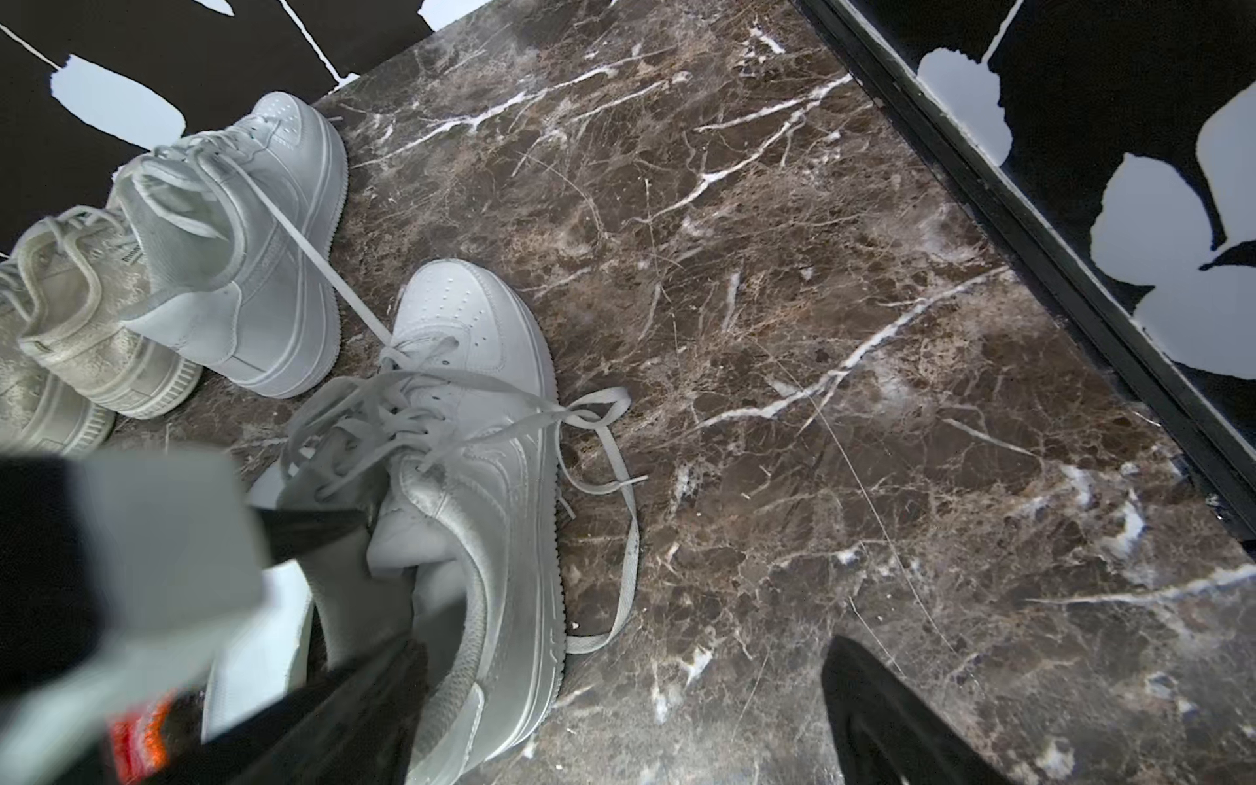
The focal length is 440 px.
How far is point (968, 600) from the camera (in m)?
0.220
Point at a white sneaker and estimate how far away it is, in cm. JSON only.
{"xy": [233, 200], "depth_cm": 29.7}
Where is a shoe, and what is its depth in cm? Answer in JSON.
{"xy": [451, 420], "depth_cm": 22.3}
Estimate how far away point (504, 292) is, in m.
0.292
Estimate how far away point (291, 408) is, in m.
0.356
